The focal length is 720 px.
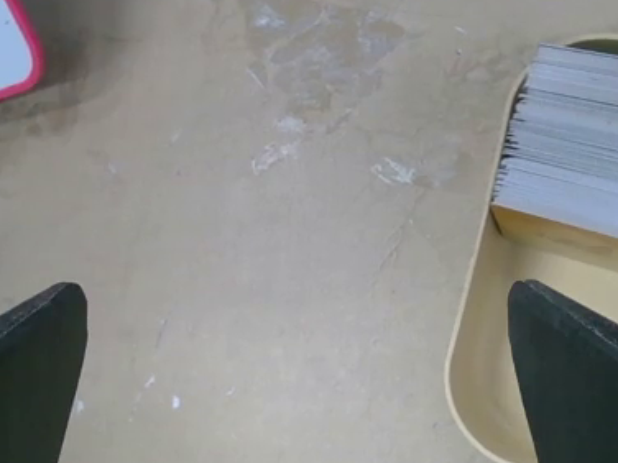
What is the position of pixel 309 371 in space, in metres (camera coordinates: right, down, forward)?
(0.000, 0.075, 0.382)

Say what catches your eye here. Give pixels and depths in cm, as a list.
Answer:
- tan oval metal tin (472, 375): 32.5 cm

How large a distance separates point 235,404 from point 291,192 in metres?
0.122

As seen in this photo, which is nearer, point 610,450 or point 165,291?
point 610,450

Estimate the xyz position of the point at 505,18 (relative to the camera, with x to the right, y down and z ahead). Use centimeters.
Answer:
(10.2, -11.1, 37.0)

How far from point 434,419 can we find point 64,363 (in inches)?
9.85

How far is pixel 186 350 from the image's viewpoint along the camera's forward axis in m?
0.416

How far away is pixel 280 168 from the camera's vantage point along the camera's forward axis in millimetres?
410

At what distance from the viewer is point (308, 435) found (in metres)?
0.376

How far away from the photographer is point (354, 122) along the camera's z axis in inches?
15.61

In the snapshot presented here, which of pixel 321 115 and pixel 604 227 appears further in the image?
pixel 321 115

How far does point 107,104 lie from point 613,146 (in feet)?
1.059

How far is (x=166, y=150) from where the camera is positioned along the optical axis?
446 mm

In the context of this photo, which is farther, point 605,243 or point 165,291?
point 165,291

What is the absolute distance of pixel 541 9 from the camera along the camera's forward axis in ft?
1.193

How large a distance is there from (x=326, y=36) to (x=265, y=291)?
15.1 cm

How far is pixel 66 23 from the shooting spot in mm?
503

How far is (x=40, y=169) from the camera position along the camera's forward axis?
1.602ft
